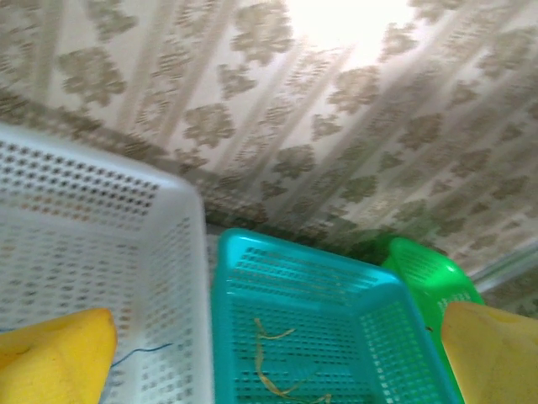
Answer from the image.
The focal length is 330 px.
[request] Project the fingertip-to-white basket seen at column 103, row 231 vector onto the approach axis: how long is it? [cm]
[reply] 28.7
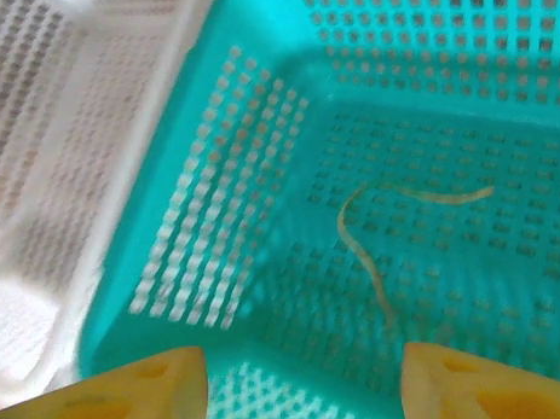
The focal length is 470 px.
[request] Project the fingertip-to-teal basket seen at column 511, row 68 vector onto the approach axis: how long is it? [cm]
[reply] 19.0
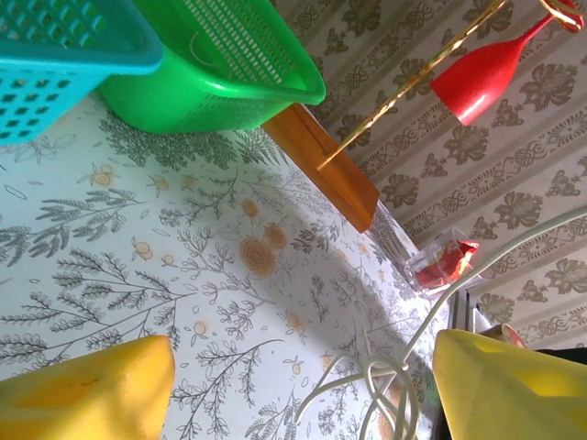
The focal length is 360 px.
[request] Project the fingertip-to-teal basket seen at column 38, row 87 vector onto the approach axis: how long is it? [cm]
[reply] 11.9
